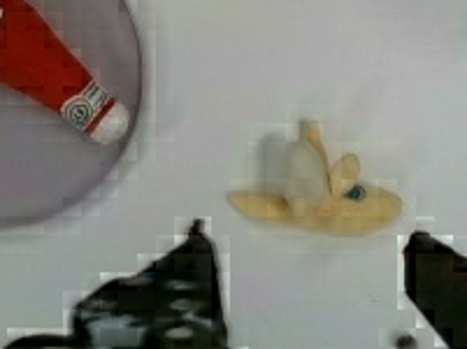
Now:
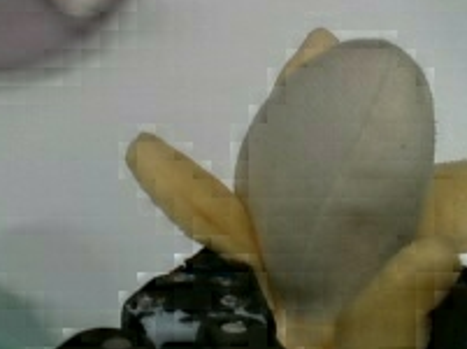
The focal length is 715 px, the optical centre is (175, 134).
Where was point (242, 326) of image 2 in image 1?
on the gripper
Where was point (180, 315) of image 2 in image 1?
on the gripper
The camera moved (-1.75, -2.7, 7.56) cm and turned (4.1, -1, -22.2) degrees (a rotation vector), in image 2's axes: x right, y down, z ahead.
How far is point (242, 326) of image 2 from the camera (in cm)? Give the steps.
Match in image 1: it moves with the camera, so can't triangulate
Estimated depth ~ 11.3 cm
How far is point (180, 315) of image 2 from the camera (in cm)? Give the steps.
Match in image 1: it moves with the camera, so can't triangulate
Estimated depth ~ 12.2 cm
